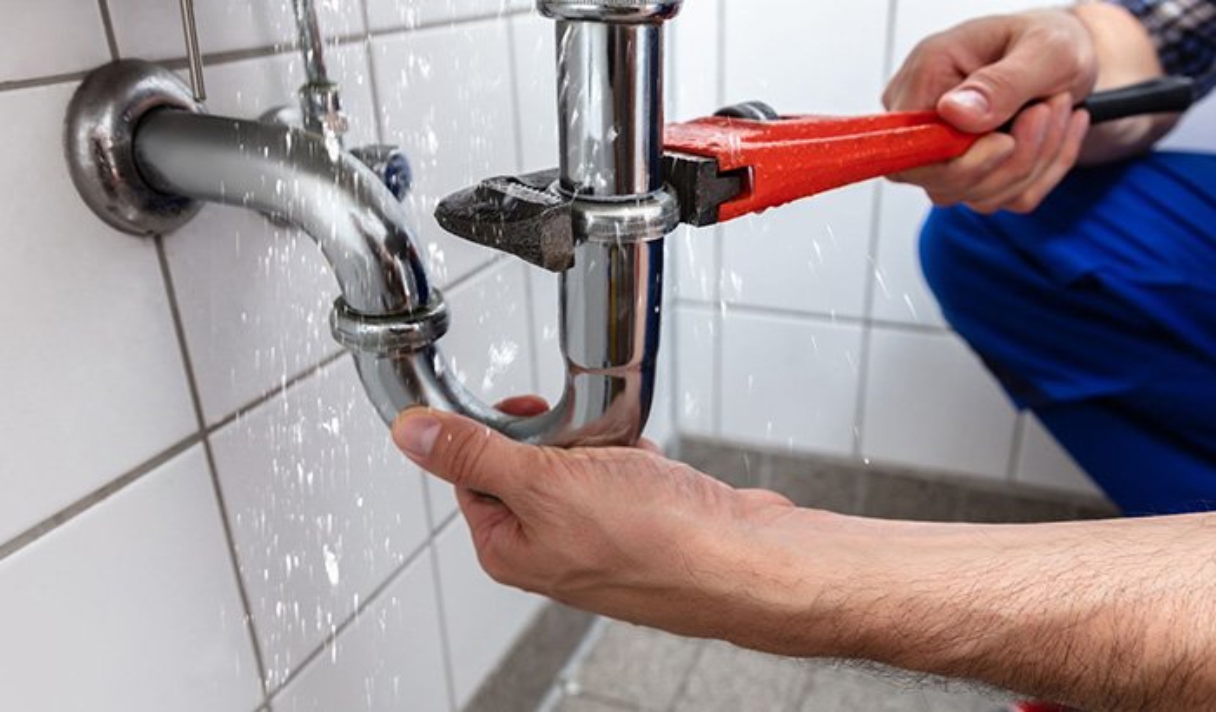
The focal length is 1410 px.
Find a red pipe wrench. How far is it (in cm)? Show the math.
Position in the image: (836, 150)
Edge pixels: (669, 176), (1190, 92)
Size in the image = √((1190 − 669)² + (176 − 92)²) = 528 px
Physical size ≈ 19.1 cm
Distance from the camera = focal length × physical size / size in the image = 1410 × 19.1 / 528 = 51.0 cm
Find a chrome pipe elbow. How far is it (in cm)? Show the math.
Position in the image: (294, 198)
Edge pixels: (148, 115), (429, 285)
Size in the image = √((429 − 148)² + (285 − 115)²) = 328 px
Physical size ≈ 11.0 cm
Distance from the camera = focal length × physical size / size in the image = 1410 × 11.0 / 328 = 47.3 cm
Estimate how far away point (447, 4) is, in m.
0.641
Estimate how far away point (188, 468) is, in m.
0.524
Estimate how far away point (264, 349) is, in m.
0.556
